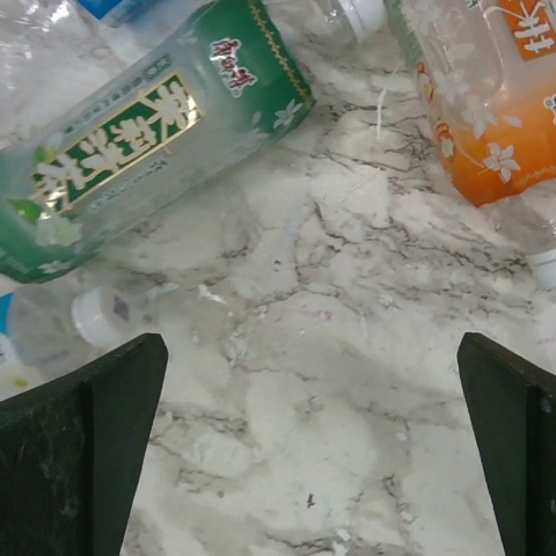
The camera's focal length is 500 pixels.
I want to know the distance between the gripper fingertips and the label near <506, 93>. Measure in cm. Leave out the unit.
Answer:
11.8
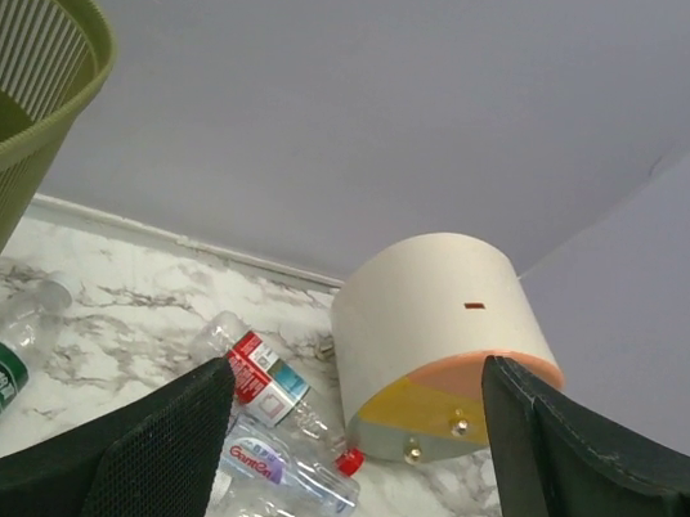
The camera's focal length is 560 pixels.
I want to know the distance between the gripper fingertips and the cream cylinder. Measure in cm. Leave out the unit.
Answer:
41.8
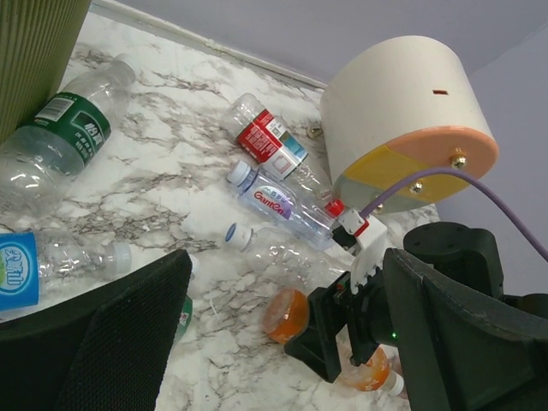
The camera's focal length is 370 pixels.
I want to know the distance between the gripper fingertips and the label near <4, 252>. Measure in cm. Leave out the unit.
Answer:
26.7
